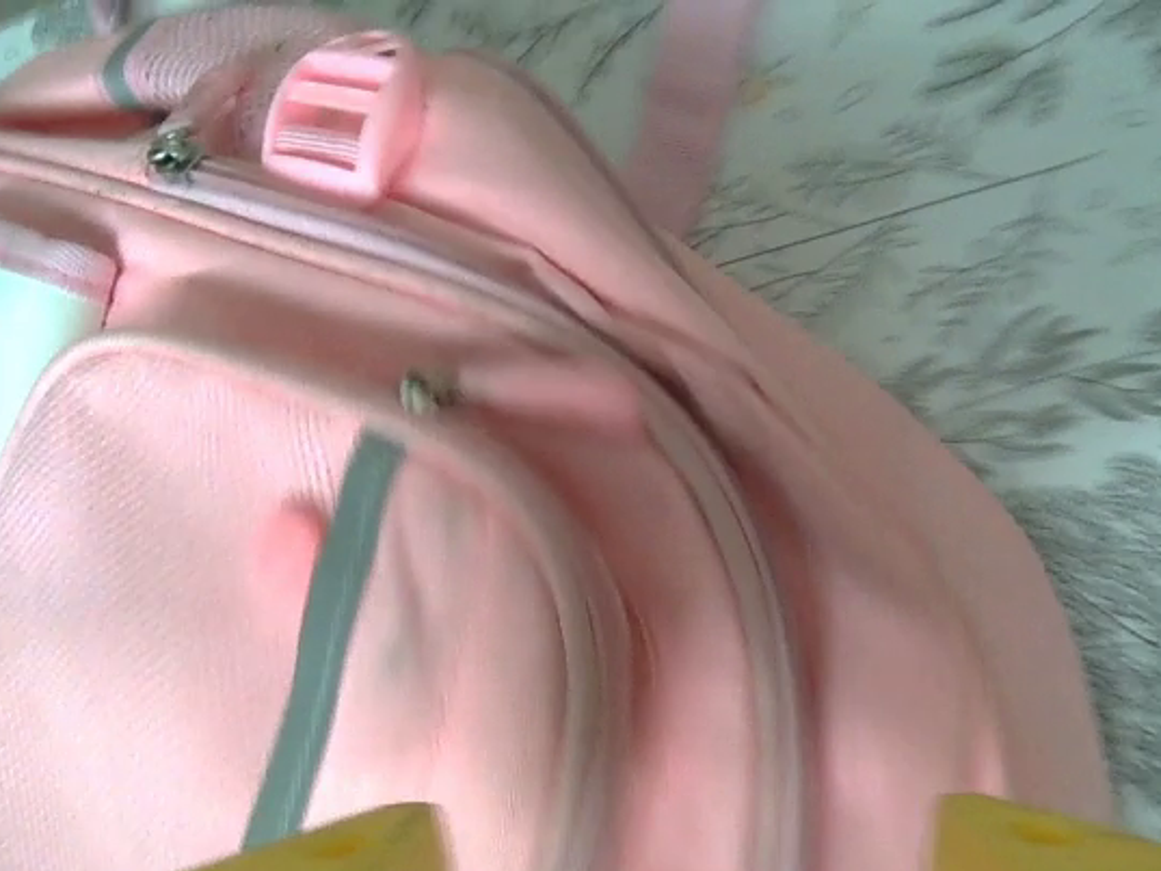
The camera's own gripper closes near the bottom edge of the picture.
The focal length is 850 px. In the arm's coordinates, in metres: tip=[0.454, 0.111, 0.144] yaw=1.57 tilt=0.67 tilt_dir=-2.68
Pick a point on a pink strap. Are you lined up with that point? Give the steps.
Pink strap: at (708, 33)
Spot straight below the gripper: (805, 763)
Gap right in the image: about -0.032 m
Gap up in the image: about 0.200 m
Image right, in the arm's axes = (cos(yaw), sin(yaw)) = (cos(1.57), sin(1.57)) = (0.001, 1.000)
Image up, in the arm's axes = (-sin(yaw), cos(yaw)) = (-1.000, 0.001)
Move = gap right * image right + gap up * image up = -0.032 * (0.001, 1.000) + 0.200 * (-1.000, 0.001) = (-0.200, -0.032) m
Goal = tip + move = (0.454, 0.111) + (-0.200, -0.032) = (0.254, 0.079) m
Length of the move = sqrt((-0.200)^2 + (-0.032)^2) = 0.203 m
Lined up (within 0.02 m)? 0.203 >= 0.02, so no
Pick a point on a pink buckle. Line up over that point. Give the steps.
Pink buckle: at (342, 128)
Spot straight below the gripper: (805, 763)
Gap right in the image: about -0.083 m
Gap up in the image: about 0.127 m
Image right, in the arm's axes = (cos(yaw), sin(yaw)) = (cos(1.57), sin(1.57)) = (0.001, 1.000)
Image up, in the arm's axes = (-sin(yaw), cos(yaw)) = (-1.000, 0.001)
Move = gap right * image right + gap up * image up = -0.083 * (0.001, 1.000) + 0.127 * (-1.000, 0.001) = (-0.127, -0.083) m
Goal = tip + move = (0.454, 0.111) + (-0.127, -0.083) = (0.327, 0.028) m
Length of the move = sqrt((-0.127)^2 + (-0.083)^2) = 0.152 m
Already lined up (within 0.02 m)? 0.152 >= 0.02, so no
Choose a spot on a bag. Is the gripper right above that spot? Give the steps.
Bag: at (409, 485)
Spot straight below the gripper: (805, 763)
Gap right in the image: about -0.067 m
Gap up in the image: about 0.052 m
Image right, in the arm's axes = (cos(yaw), sin(yaw)) = (cos(1.57), sin(1.57)) = (0.001, 1.000)
Image up, in the arm's axes = (-sin(yaw), cos(yaw)) = (-1.000, 0.001)
Move = gap right * image right + gap up * image up = -0.067 * (0.001, 1.000) + 0.052 * (-1.000, 0.001) = (-0.052, -0.067) m
Goal = tip + move = (0.454, 0.111) + (-0.052, -0.067) = (0.402, 0.044) m
Length of the move = sqrt((-0.052)^2 + (-0.067)^2) = 0.085 m
Lined up (within 0.02 m)? 0.085 >= 0.02, so no
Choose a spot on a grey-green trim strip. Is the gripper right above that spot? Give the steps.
Grey-green trim strip: at (349, 552)
Spot straight below the gripper: (805, 763)
Gap right in the image: about -0.081 m
Gap up in the image: about 0.041 m
Image right, in the arm's axes = (cos(yaw), sin(yaw)) = (cos(1.57), sin(1.57)) = (0.001, 1.000)
Image up, in the arm's axes = (-sin(yaw), cos(yaw)) = (-1.000, 0.001)
Move = gap right * image right + gap up * image up = -0.081 * (0.001, 1.000) + 0.041 * (-1.000, 0.001) = (-0.041, -0.081) m
Goal = tip + move = (0.454, 0.111) + (-0.041, -0.081) = (0.413, 0.030) m
Length of the move = sqrt((-0.041)^2 + (-0.081)^2) = 0.091 m
Lined up (within 0.02 m)? 0.091 >= 0.02, so no
